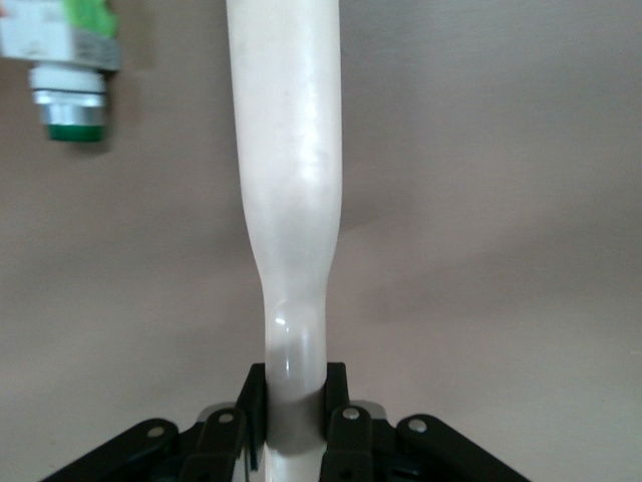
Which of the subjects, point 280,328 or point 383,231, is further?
point 383,231

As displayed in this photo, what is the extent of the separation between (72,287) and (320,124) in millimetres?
184

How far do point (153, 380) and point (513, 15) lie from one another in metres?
0.28

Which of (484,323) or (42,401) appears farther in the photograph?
(42,401)

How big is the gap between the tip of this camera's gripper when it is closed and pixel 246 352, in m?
0.08

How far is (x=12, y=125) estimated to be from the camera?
0.648ft

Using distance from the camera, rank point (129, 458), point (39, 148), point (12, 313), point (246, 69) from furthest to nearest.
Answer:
1. point (12, 313)
2. point (39, 148)
3. point (246, 69)
4. point (129, 458)

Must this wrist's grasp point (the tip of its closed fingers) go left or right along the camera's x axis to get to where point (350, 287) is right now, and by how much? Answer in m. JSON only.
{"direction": "right", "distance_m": 0.026}

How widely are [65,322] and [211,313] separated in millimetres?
92

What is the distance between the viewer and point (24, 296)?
0.753 feet

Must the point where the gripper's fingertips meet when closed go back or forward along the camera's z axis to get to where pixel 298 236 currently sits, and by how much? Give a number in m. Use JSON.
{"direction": "back", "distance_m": 0.024}

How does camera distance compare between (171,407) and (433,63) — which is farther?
(171,407)

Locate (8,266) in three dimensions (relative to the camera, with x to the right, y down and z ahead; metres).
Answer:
(-0.183, 0.014, 0.224)

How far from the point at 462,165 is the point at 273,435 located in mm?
149

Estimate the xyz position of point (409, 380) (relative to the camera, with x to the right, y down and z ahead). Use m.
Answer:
(0.051, 0.082, 0.230)

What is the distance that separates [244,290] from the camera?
218 millimetres

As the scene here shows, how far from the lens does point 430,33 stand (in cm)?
17.3

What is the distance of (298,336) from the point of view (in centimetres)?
14.5

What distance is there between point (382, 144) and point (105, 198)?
0.15 m

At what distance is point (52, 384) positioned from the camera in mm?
249

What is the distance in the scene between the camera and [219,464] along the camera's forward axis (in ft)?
0.29

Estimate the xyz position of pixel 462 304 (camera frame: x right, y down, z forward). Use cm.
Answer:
(7.7, 3.4, 21.4)

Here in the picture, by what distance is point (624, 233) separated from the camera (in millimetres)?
197

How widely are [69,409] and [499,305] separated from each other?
0.28m

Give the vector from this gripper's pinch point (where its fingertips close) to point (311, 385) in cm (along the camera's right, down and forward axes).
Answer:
(0.6, -0.5, -1.6)

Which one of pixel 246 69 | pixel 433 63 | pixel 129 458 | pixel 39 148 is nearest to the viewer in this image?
pixel 129 458

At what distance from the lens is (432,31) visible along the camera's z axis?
0.17 m
